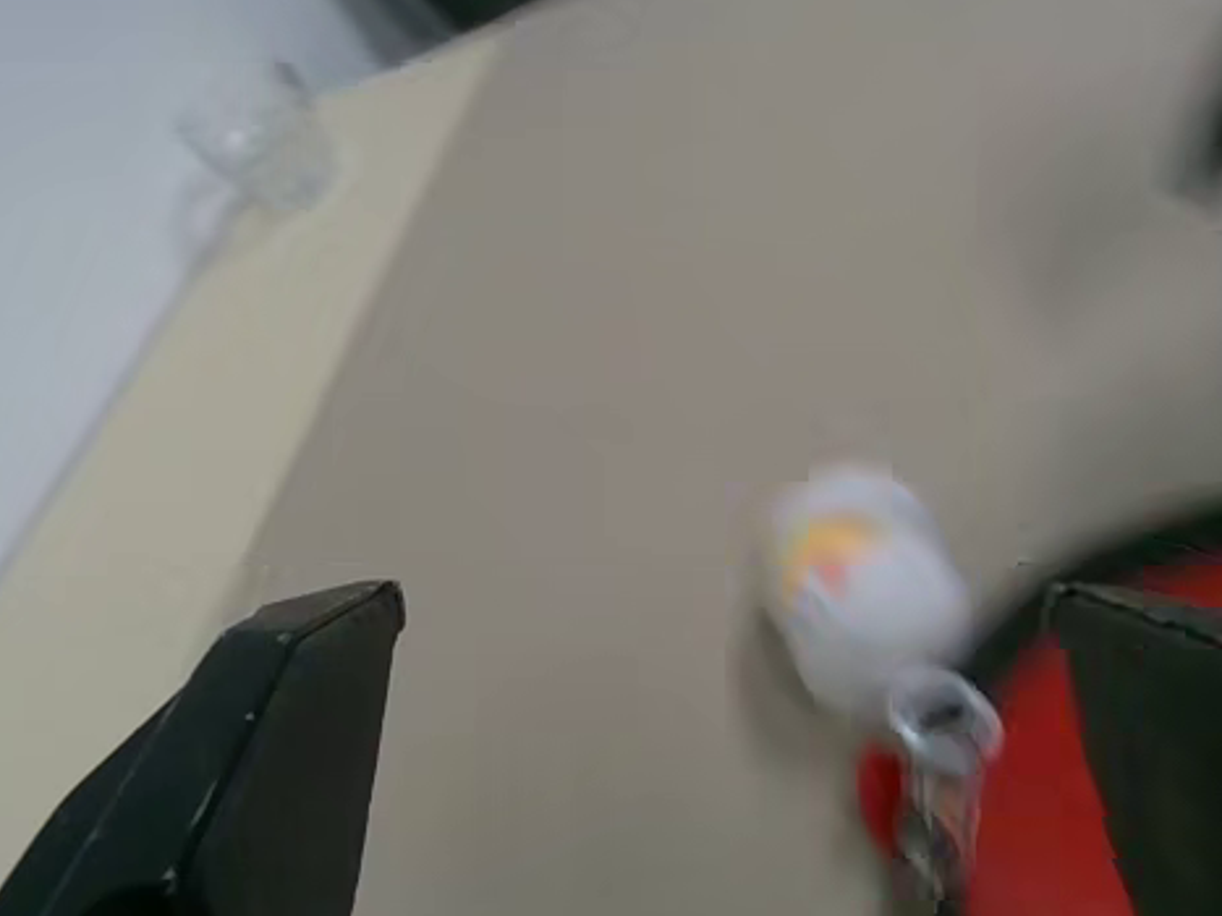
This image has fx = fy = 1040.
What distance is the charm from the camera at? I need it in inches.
9.4
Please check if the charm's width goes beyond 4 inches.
No.
